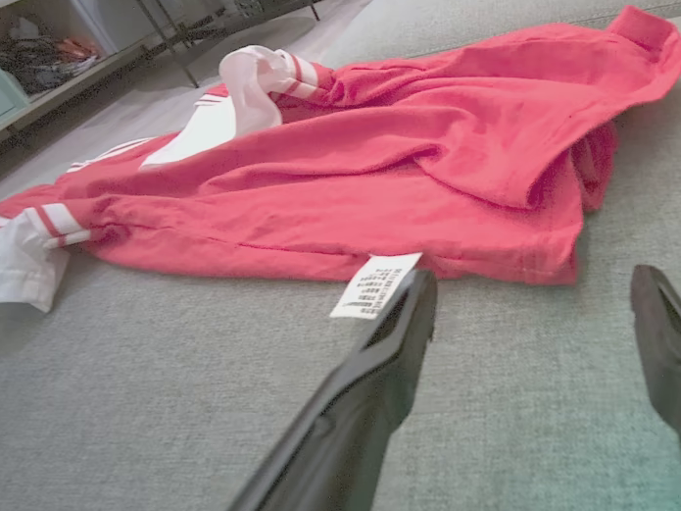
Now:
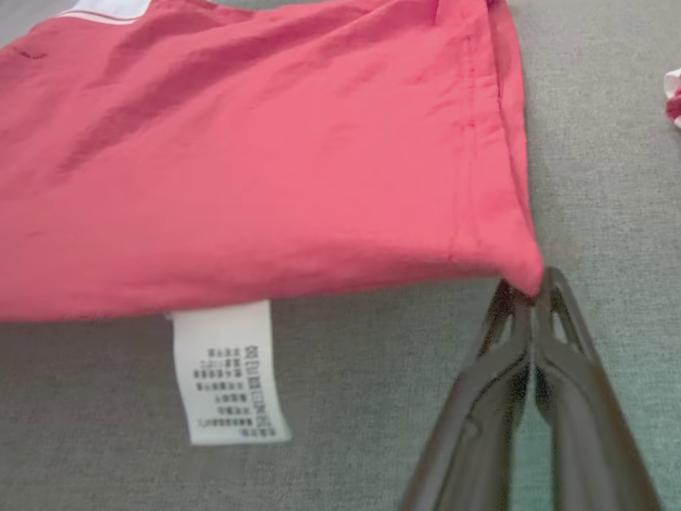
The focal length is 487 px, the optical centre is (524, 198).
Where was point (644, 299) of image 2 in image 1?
out of view
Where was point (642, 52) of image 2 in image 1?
out of view
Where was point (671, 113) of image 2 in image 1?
out of view
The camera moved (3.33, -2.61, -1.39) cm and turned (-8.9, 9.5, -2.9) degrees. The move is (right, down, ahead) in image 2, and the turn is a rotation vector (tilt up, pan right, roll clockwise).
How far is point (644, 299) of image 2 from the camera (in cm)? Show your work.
In image 1: out of view, so can't triangulate
Depth ≈ 17.9 cm
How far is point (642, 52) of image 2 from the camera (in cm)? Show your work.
In image 1: out of view, so can't triangulate
Depth ≈ 28.5 cm
